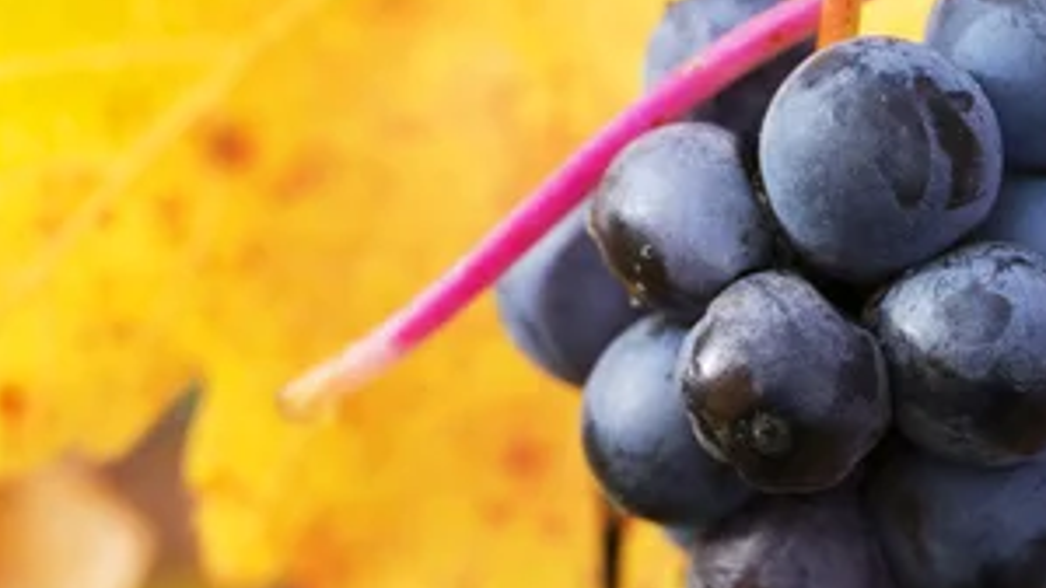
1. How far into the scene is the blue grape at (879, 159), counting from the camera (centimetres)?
19.1 centimetres
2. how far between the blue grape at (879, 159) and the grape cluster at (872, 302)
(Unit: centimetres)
1.1 centimetres
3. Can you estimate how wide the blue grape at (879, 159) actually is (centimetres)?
1.3 centimetres
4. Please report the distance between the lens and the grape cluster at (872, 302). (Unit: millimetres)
200 millimetres
